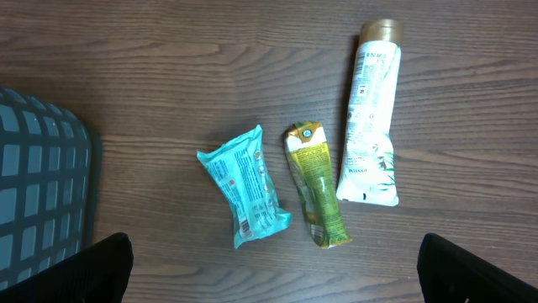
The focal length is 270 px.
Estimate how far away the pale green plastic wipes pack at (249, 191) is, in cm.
31.7
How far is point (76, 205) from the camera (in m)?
0.29
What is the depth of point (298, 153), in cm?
29.2
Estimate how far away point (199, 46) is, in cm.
34.9
